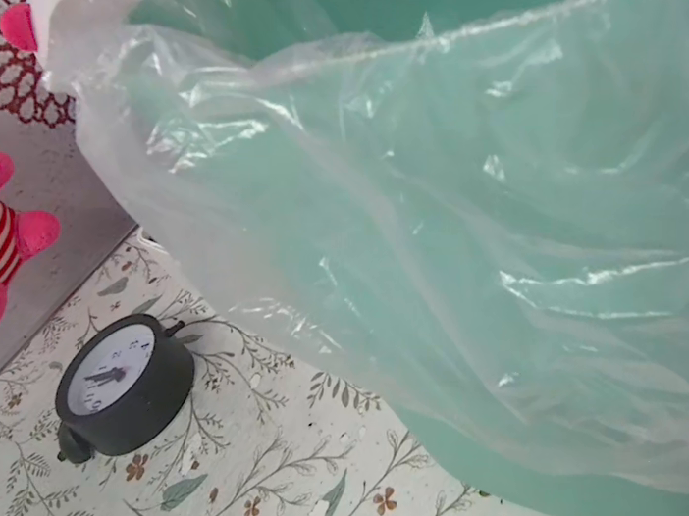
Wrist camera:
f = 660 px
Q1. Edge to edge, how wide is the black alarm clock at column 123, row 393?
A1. 9.7 centimetres

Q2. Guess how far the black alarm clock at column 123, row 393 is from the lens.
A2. 44.5 centimetres

